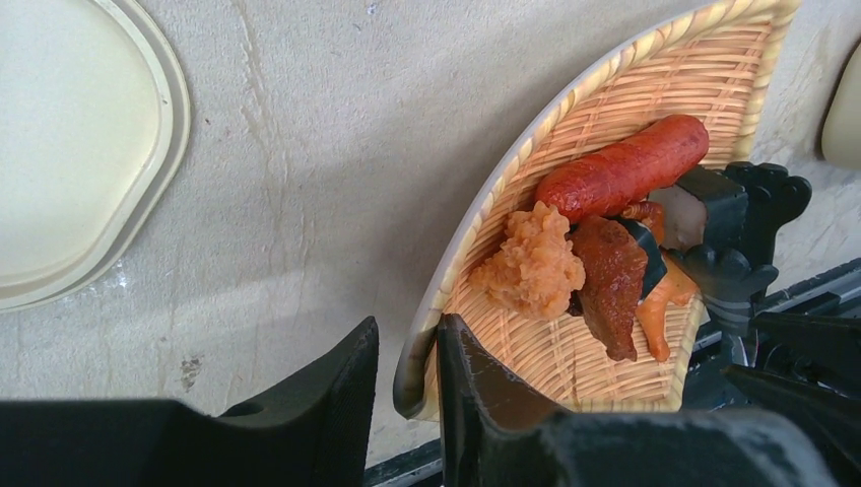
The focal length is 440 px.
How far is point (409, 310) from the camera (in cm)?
20.2
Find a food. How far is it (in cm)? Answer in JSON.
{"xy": [530, 276], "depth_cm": 15.2}
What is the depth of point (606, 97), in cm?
17.7
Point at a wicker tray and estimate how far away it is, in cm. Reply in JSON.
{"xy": [691, 68], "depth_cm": 19.0}
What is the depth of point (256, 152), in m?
0.15
